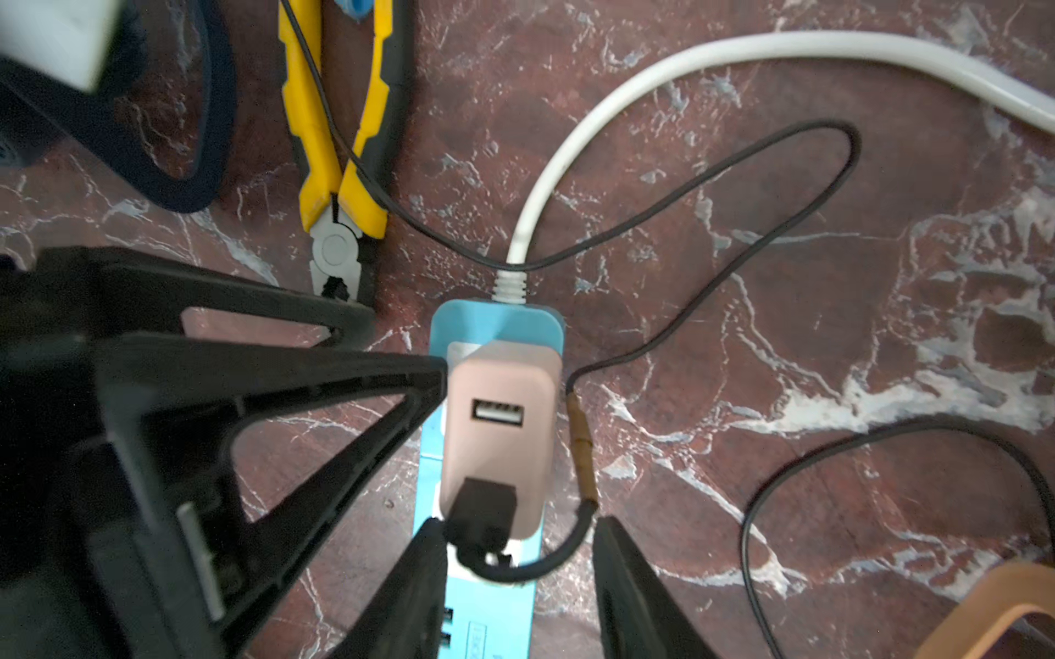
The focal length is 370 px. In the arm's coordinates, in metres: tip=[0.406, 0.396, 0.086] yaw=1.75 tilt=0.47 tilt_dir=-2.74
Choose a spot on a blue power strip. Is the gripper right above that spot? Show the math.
Blue power strip: pixel (489, 627)
Going straight down, the gripper lands at: (524, 528)
Offset right in the picture ≈ -0.016 m
Offset up in the picture ≈ -0.056 m
Picture right, in the arm's axes = (cos(yaw), sin(yaw)) = (cos(1.75), sin(1.75)) = (-0.178, 0.984)
Picture up, in the arm's axes = (-sin(yaw), cos(yaw)) = (-0.984, -0.178)
Move = offset right × picture right + offset up × picture up = -0.016 × (-0.178, 0.984) + (-0.056) × (-0.984, -0.178) = (0.058, -0.006) m
Target = tip + move = (0.406, 0.396) + (0.058, -0.006) = (0.464, 0.390) m
Distance to move = √(0.058² + (-0.006)²) = 0.058 m
Lined up (within 0.02 m)? 0.058 ≥ 0.02, so no
